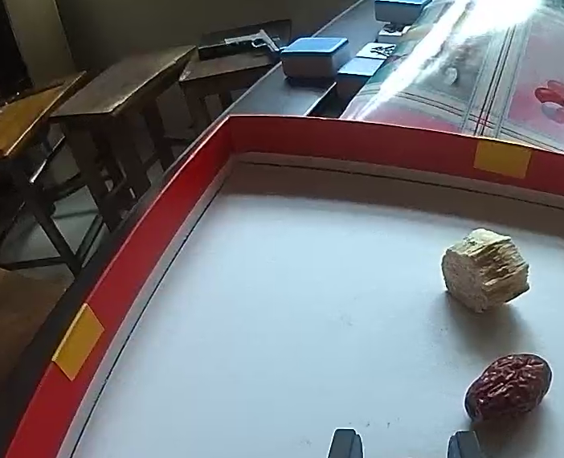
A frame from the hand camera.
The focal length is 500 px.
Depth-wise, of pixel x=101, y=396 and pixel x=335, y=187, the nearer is pixel x=101, y=396.
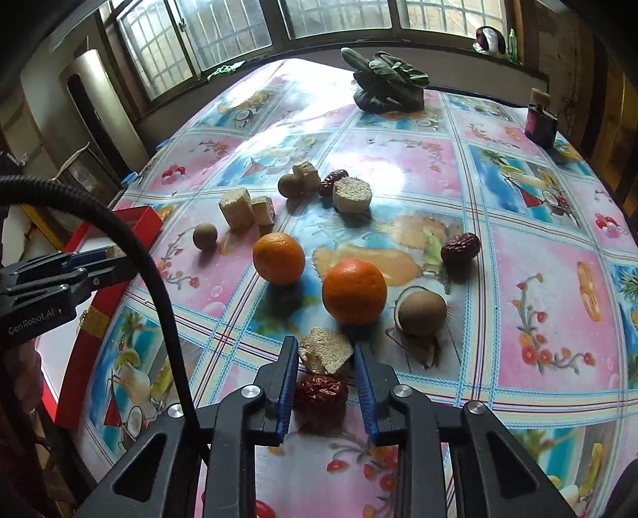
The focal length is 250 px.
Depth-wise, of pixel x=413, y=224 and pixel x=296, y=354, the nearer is pixel x=296, y=354.
